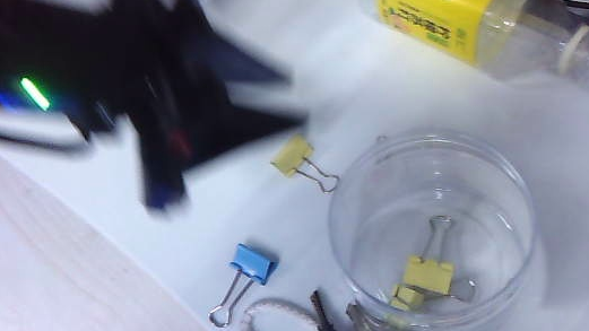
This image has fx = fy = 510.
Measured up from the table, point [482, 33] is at 41 millimeters.
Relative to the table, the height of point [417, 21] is 30 millimeters.
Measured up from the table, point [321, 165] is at 0 millimeters.
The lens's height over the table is 287 millimeters.
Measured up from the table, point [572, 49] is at 39 millimeters.
